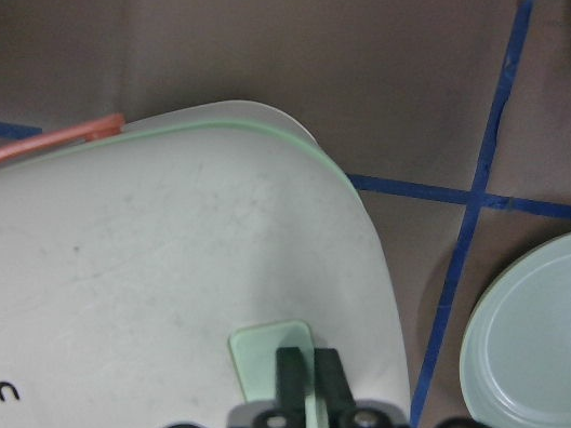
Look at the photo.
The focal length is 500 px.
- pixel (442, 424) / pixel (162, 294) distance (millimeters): 92
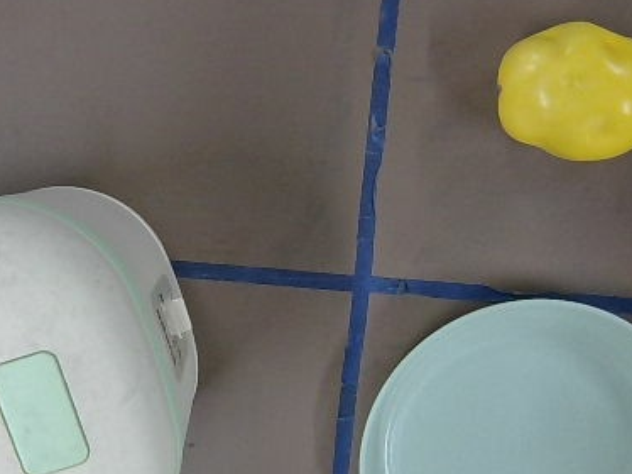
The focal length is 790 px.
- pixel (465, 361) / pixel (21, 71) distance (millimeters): 305
